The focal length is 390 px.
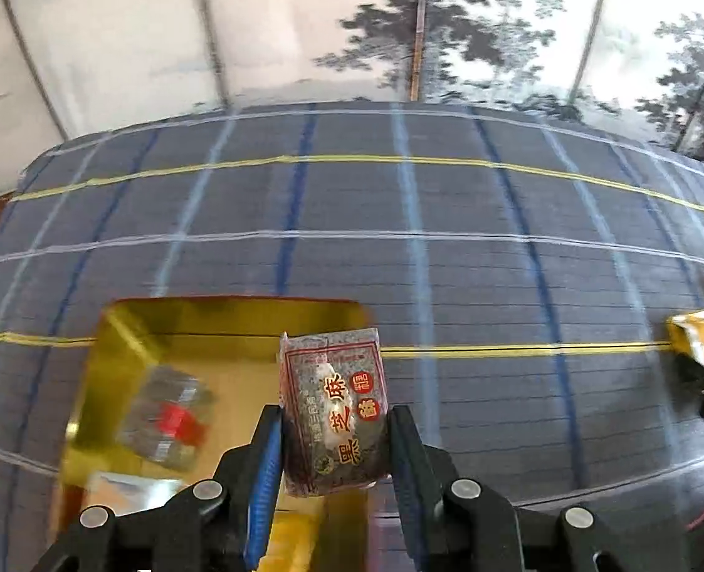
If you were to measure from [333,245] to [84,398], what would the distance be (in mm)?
215

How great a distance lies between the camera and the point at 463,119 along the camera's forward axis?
437 millimetres

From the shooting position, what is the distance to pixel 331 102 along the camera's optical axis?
18.12 inches

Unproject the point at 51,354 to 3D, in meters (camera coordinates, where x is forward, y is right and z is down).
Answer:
(0.246, -0.250, 0.052)

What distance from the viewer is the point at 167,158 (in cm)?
39.6

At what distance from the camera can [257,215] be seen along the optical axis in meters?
0.332

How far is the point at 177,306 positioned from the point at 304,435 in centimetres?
15.7

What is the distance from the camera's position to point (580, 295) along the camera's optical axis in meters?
0.281

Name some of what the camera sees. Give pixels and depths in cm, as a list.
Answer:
- snack packet [332,416]: 10.6 cm

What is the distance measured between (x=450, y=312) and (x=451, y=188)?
5.55 inches

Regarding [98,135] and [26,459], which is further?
[98,135]

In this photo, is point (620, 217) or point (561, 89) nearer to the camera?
point (620, 217)

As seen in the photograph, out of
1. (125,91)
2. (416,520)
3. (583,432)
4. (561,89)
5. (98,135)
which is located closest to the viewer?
(416,520)

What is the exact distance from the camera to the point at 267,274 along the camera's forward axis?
0.954 ft

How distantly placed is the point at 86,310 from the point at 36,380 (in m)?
0.077

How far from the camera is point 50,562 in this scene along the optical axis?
0.040 metres

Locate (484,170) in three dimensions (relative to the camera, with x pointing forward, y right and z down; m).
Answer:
(0.372, 0.137, -0.121)

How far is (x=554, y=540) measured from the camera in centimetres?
5.8
